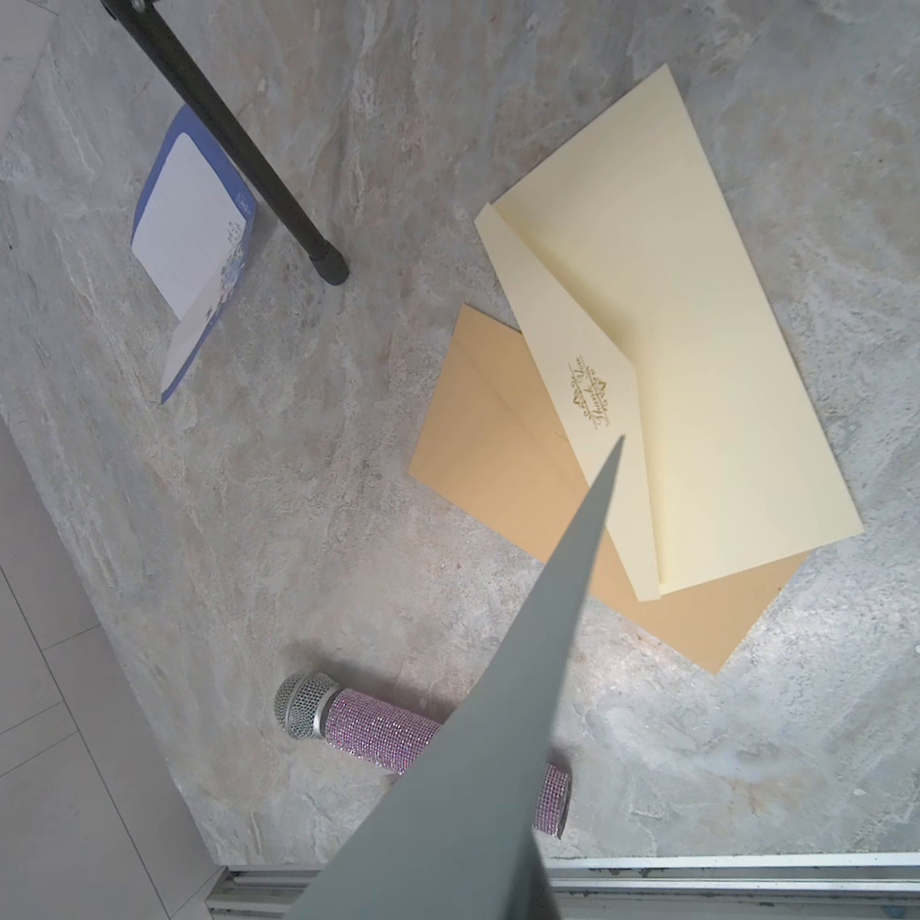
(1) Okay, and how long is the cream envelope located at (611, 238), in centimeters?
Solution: I'd guess 22.5 centimetres.
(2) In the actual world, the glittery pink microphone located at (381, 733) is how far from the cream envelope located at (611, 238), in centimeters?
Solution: Around 33.8 centimetres, point to point.
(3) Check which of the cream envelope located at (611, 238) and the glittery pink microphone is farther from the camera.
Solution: The more distant is the glittery pink microphone.
